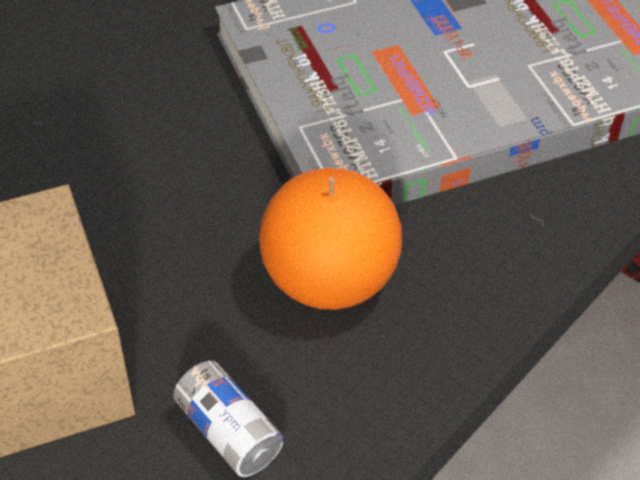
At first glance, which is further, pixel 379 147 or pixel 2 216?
pixel 379 147

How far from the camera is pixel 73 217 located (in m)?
0.55

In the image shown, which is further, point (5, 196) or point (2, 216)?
point (5, 196)

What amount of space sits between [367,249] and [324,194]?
3.3 cm

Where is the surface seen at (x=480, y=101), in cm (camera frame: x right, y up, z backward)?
(9.0, 7.8, -67.7)

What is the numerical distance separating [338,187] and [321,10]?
191 millimetres

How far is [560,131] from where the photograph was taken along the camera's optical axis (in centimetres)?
66.3

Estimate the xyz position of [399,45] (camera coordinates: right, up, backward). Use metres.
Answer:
(0.047, 0.114, -0.707)

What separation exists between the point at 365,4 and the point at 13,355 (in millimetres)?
335

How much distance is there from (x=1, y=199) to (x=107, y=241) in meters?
0.07

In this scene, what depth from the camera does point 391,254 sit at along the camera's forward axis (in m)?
0.58

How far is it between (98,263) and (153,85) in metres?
0.14

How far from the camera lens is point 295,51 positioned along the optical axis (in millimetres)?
703

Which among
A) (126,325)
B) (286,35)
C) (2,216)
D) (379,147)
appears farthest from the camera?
(286,35)

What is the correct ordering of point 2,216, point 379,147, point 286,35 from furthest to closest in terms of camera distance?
point 286,35, point 379,147, point 2,216

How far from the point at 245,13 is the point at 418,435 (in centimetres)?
29.4

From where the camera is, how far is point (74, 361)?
0.52 metres

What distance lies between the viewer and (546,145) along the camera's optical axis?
0.67 m

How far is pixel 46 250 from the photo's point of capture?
54.1 cm

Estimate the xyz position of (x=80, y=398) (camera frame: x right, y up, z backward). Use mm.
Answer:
(-107, -71, -541)

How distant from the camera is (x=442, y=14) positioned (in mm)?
726

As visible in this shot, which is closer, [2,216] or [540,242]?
[2,216]

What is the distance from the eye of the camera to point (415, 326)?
1.973ft
